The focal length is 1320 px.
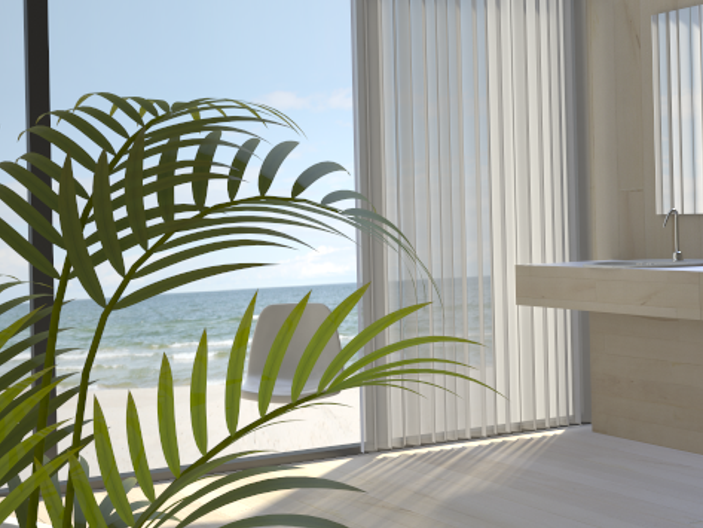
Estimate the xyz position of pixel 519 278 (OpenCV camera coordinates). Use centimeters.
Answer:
(73, 7, 570)

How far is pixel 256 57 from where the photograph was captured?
15709 mm

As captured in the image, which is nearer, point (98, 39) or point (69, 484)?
point (69, 484)

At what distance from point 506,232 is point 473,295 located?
329mm

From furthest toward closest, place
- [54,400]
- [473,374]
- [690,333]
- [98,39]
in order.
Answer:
[98,39] → [473,374] → [690,333] → [54,400]

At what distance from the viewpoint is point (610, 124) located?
5.92 metres

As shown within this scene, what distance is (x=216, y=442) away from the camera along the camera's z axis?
15.8m

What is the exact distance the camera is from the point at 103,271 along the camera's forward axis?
1539 centimetres

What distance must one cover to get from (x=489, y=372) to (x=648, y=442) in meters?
0.75

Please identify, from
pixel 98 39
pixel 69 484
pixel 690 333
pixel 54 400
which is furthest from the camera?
pixel 98 39

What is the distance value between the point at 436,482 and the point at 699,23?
85.1 inches

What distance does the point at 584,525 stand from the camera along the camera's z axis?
4.18m

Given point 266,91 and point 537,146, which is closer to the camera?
point 537,146

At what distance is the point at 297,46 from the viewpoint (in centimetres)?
1579

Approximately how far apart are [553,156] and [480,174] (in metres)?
0.41

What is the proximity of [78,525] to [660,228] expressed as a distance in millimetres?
4402

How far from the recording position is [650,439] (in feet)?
18.2

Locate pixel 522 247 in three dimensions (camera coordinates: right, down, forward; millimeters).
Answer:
(765, -72, 5860)

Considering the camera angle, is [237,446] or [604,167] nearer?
[604,167]

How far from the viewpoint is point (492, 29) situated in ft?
18.9

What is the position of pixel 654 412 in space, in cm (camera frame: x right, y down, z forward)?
(129, 63, 552)

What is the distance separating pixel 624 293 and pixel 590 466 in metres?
0.70

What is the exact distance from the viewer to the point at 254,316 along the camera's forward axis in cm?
1580
